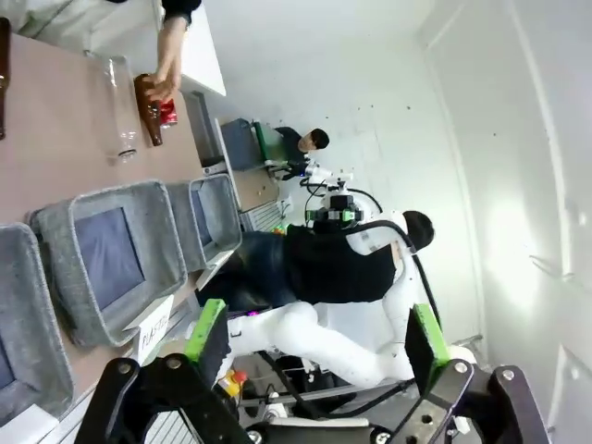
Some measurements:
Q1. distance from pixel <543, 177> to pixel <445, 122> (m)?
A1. 1.32m

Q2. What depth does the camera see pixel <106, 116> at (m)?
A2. 0.62m

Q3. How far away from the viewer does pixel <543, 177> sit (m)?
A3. 1.79m

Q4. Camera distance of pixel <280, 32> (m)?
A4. 2.51m

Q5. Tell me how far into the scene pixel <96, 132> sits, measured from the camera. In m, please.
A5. 0.59m

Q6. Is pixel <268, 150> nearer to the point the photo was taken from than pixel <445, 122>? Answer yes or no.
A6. yes

